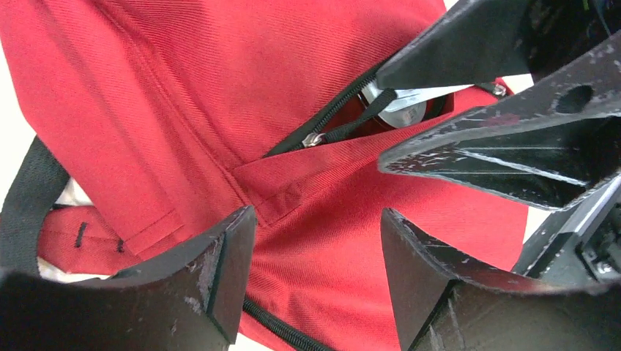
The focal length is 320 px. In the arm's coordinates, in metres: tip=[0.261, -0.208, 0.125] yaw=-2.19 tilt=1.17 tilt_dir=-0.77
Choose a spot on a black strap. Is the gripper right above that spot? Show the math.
Black strap: at (37, 186)
Where the gripper would land: (287, 228)
Gap right in the picture ≈ -0.146 m
Gap up in the picture ≈ 0.022 m
Picture right, in the arm's axes = (cos(yaw), sin(yaw)) = (cos(-2.19), sin(-2.19)) = (-0.580, -0.814)
Picture up, in the arm's axes = (-sin(yaw), cos(yaw)) = (0.814, -0.580)
Move = gap right * picture right + gap up * picture up = -0.146 * (-0.580, -0.814) + 0.022 * (0.814, -0.580) = (0.103, 0.106) m
New position = tip + move = (0.261, -0.208) + (0.103, 0.106) = (0.364, -0.102) m
Distance to move = sqrt(0.103^2 + 0.106^2) = 0.148 m
Lined up (within 0.02 m)? 0.148 >= 0.02, so no
